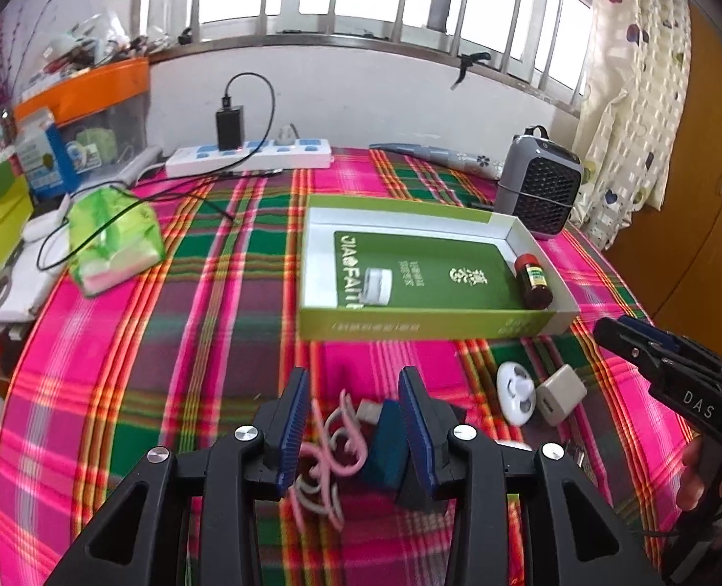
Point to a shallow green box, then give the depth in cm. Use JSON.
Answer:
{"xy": [426, 325], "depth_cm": 20.1}

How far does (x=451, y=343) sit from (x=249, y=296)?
0.522 feet

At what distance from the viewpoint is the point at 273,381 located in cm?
17.7

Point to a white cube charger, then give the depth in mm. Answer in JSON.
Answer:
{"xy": [560, 394], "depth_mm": 171}

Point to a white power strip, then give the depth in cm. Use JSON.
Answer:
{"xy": [250, 156], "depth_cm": 37.5}

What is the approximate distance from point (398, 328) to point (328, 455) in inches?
3.80

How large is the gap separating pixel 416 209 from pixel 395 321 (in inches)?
5.90

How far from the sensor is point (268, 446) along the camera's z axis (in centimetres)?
7.2

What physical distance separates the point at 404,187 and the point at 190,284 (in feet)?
1.003

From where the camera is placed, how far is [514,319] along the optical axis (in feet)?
0.683

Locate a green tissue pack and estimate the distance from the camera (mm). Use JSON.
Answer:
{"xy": [113, 244], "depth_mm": 189}

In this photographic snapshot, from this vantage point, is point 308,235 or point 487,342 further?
point 308,235

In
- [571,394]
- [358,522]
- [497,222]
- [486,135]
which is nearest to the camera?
[358,522]

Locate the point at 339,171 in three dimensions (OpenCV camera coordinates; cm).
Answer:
(-3.1, -17.6, 41.2)

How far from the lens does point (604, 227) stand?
29.73 inches

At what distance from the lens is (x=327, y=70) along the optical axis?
0.482m

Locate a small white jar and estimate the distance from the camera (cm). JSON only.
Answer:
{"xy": [377, 286], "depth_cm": 21.3}

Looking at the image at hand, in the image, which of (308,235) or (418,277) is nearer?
(418,277)

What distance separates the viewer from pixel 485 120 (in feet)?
1.971

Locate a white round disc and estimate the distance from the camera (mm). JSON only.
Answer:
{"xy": [516, 393], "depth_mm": 169}

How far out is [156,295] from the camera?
210mm

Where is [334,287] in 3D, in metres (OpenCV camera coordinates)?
(-0.021, -0.004, 0.240)

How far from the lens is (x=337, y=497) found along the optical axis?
122mm
